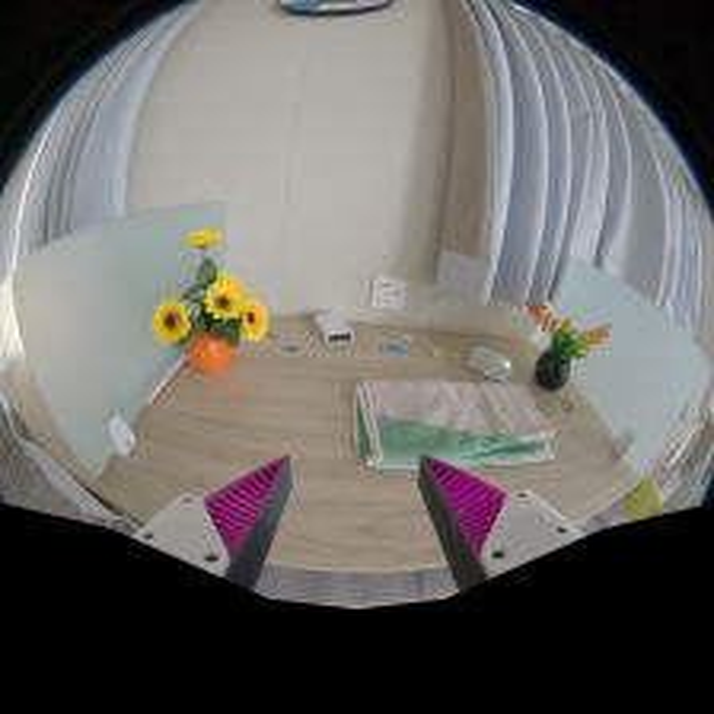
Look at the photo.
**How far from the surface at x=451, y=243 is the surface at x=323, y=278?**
It's about 332 mm.

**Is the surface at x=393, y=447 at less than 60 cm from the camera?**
yes

